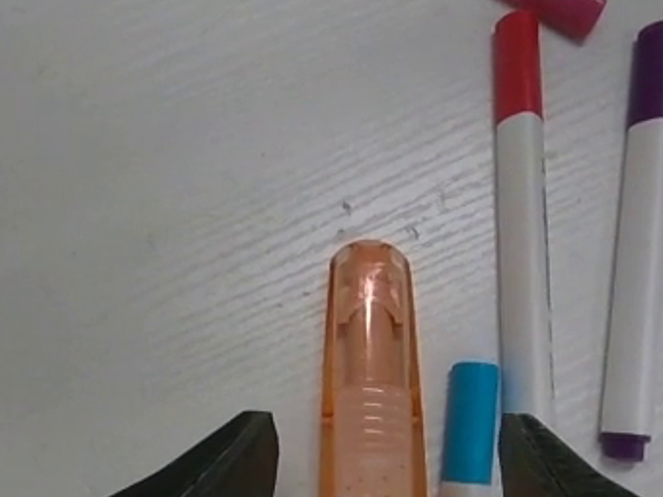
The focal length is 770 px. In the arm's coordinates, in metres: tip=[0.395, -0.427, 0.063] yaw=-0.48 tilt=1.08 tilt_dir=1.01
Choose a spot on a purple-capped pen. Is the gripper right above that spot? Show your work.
Purple-capped pen: pixel (654, 71)
Spot straight below the gripper: (371, 438)
Offset right in the picture ≈ 0.079 m
Offset up in the picture ≈ 0.102 m
Picture right, in the arm's axes = (cos(yaw), sin(yaw)) = (cos(-0.48), sin(-0.48)) = (0.887, -0.462)
Picture up, in the arm's axes = (-sin(yaw), cos(yaw)) = (0.462, 0.887)
Move = offset right × picture right + offset up × picture up = 0.079 × (0.887, -0.462) + 0.102 × (0.462, 0.887) = (0.117, 0.054) m
New position = tip + move = (0.395, -0.427) + (0.117, 0.054) = (0.512, -0.373) m
Distance to move = √(0.117² + 0.054²) = 0.129 m
Lined up (within 0.02 m)? 0.129 ≥ 0.02, so no
